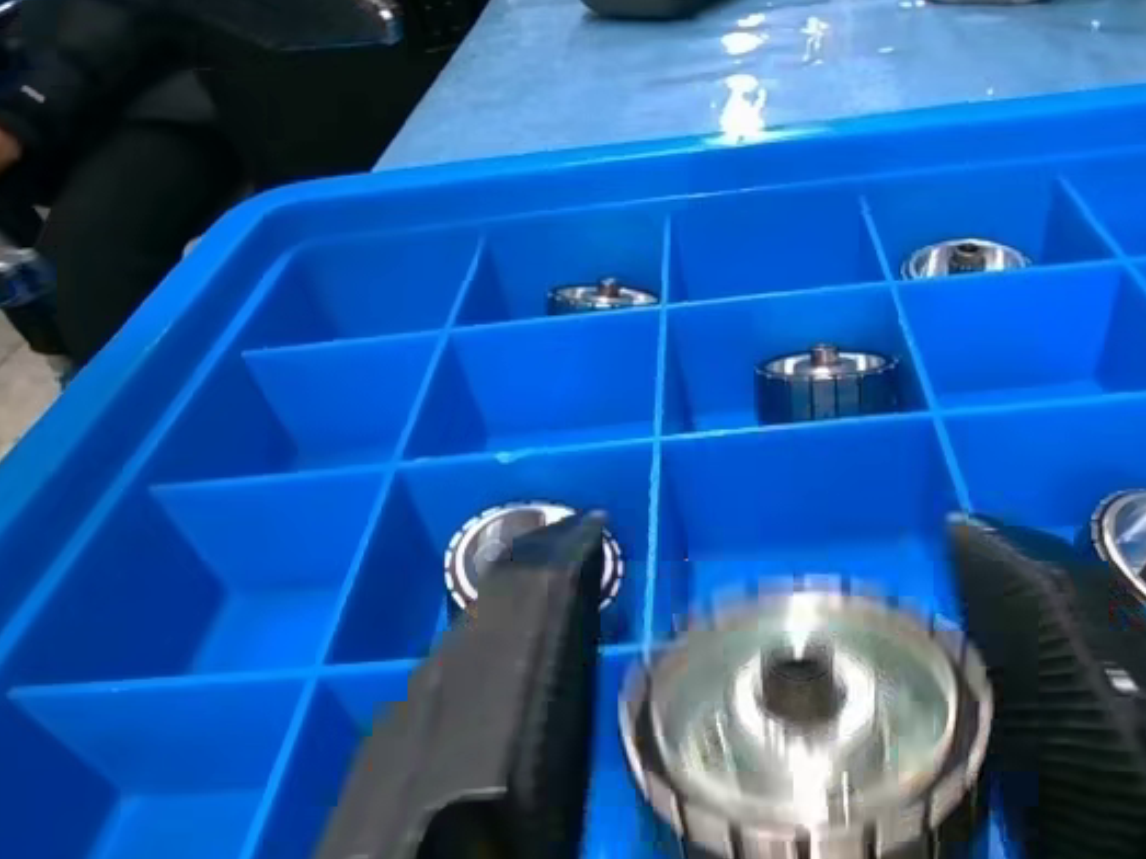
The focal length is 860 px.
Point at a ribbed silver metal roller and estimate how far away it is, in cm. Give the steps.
Pixel: (807, 730)
Opposite edges: (636, 781), (984, 781)
Size in pixels = 984 - 636 = 348 px
Real size ~ 3.1 cm
Distance from the camera = focal length * real size / size in pixels = 860 * 3.1 / 348 = 7.7 cm
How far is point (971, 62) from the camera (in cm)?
41.8
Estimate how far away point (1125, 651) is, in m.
0.07
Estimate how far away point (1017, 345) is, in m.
0.20
